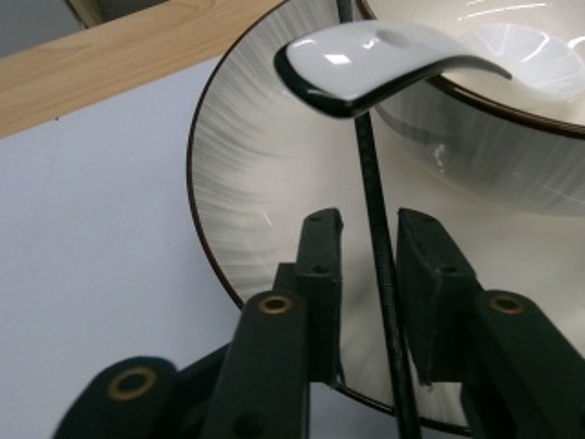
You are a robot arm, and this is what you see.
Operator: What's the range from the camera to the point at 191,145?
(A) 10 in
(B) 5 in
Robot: (B) 5 in
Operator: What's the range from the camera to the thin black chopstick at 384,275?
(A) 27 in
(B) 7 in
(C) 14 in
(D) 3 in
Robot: (D) 3 in
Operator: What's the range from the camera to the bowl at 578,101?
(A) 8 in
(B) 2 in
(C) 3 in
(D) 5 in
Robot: (D) 5 in
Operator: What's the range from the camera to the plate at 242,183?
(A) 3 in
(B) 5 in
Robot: (B) 5 in
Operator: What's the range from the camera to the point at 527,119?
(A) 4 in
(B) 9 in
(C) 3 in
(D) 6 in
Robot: (C) 3 in
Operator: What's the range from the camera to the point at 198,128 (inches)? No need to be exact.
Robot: 5 in
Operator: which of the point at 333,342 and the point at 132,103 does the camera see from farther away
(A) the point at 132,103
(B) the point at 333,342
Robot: (A) the point at 132,103
